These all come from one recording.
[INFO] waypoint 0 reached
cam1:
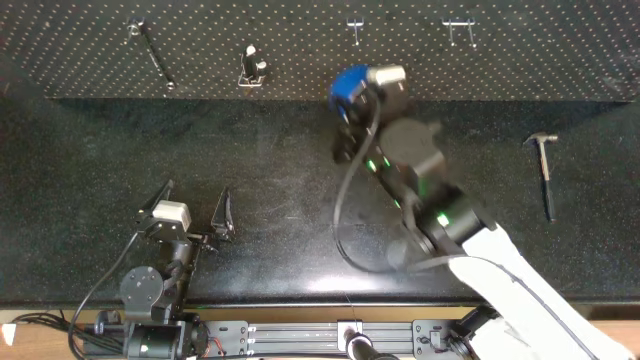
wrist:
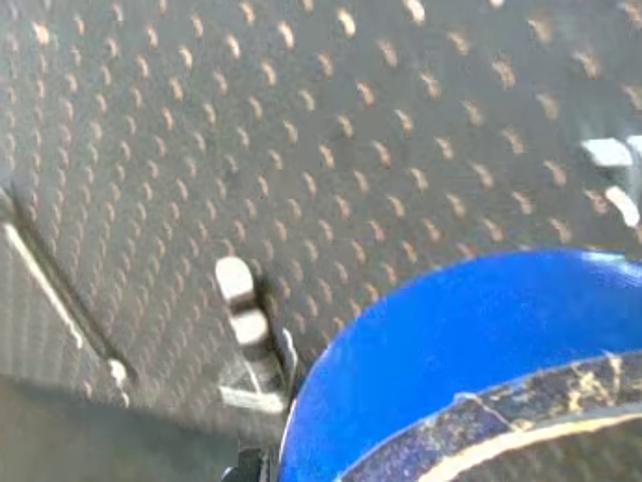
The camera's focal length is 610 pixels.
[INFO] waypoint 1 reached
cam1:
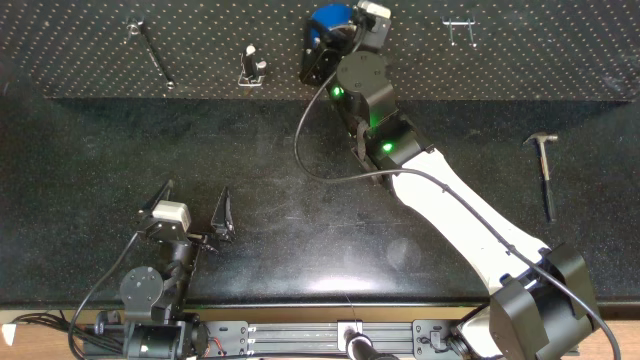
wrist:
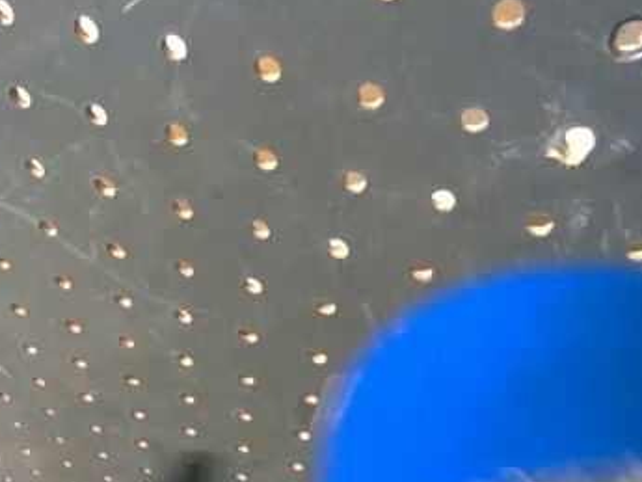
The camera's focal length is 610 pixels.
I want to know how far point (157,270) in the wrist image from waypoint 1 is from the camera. 0.160 m
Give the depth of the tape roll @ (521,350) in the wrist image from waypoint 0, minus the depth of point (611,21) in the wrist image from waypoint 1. -0.036 m
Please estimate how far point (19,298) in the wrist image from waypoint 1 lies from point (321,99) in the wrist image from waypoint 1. 0.122 m
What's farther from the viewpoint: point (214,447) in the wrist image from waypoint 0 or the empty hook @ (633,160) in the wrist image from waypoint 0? point (214,447) in the wrist image from waypoint 0
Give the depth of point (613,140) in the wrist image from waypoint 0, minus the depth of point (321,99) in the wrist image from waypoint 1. 0.092 m
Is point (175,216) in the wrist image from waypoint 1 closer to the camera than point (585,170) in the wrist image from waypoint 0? yes
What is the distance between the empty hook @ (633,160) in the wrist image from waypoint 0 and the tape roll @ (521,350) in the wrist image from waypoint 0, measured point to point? 0.178 m
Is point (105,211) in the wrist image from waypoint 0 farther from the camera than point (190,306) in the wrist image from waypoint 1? yes
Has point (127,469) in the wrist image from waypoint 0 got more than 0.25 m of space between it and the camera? yes
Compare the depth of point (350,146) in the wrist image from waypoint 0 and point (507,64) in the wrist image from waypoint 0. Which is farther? point (350,146) in the wrist image from waypoint 0
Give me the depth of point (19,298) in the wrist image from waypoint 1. 0.184 m
